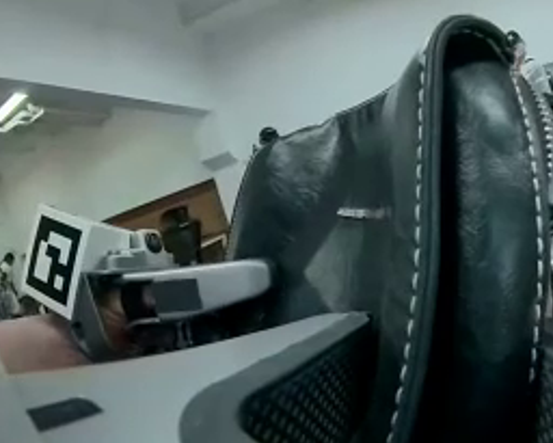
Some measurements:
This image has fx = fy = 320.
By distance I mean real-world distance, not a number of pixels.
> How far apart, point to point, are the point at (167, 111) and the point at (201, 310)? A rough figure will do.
376 cm
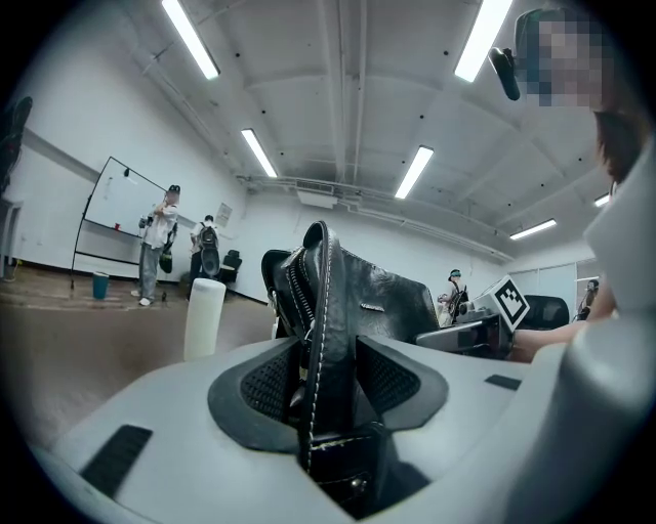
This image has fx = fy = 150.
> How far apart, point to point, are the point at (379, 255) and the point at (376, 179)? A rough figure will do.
186 cm
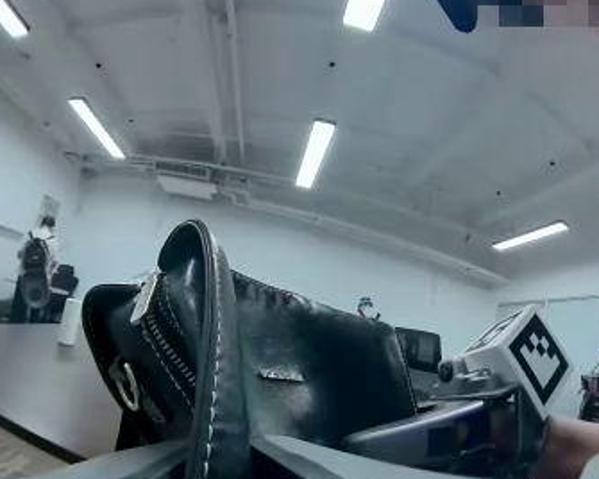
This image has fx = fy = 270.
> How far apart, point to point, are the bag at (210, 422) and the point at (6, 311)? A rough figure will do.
487 cm
